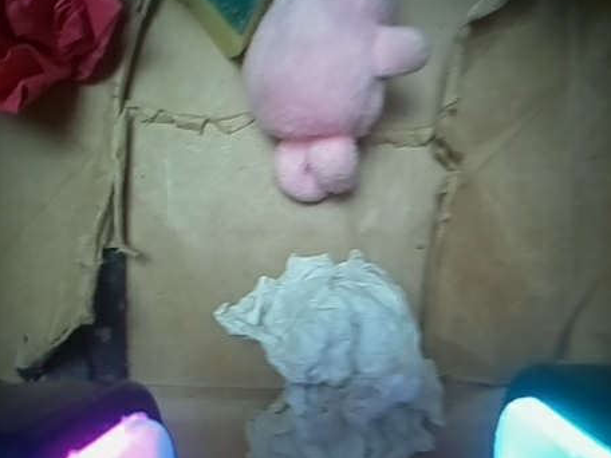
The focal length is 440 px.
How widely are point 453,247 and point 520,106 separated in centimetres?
5.4

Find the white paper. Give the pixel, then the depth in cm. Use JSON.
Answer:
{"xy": [339, 375], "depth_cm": 10.5}

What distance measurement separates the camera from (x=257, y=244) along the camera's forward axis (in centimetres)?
15.0

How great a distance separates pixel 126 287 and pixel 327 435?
0.08m

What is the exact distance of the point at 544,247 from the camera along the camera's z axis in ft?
0.50

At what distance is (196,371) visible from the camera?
151mm

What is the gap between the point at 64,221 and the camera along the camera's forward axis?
0.487 feet

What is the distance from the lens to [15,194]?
149 mm

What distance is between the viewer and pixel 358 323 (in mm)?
108

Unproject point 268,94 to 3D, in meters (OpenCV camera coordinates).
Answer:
(-0.010, -0.037, 0.123)

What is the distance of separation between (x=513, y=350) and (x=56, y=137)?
0.17 metres

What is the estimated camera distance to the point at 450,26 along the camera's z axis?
0.15 metres

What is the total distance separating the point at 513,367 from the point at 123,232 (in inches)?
5.63

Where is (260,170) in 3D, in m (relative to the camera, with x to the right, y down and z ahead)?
(-0.015, -0.020, 0.150)

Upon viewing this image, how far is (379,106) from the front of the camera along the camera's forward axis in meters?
0.12
